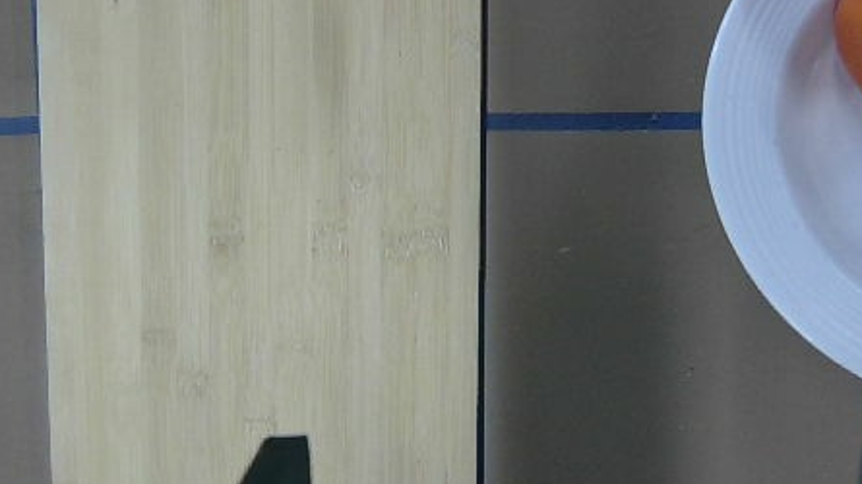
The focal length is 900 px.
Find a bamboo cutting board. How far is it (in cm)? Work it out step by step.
Position in the image: (264, 229)
Endpoints: (45, 239), (479, 239)
Apparent size = 479 - 45 = 434 px
Real size ≈ 24.7 cm
Depth = focal length * real size / apparent size = 900 * 24.7 / 434 = 51.2 cm
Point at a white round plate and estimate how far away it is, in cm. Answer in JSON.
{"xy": [789, 229], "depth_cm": 44.8}
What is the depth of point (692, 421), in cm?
53.8
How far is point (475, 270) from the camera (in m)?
0.517
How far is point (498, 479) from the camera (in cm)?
54.0
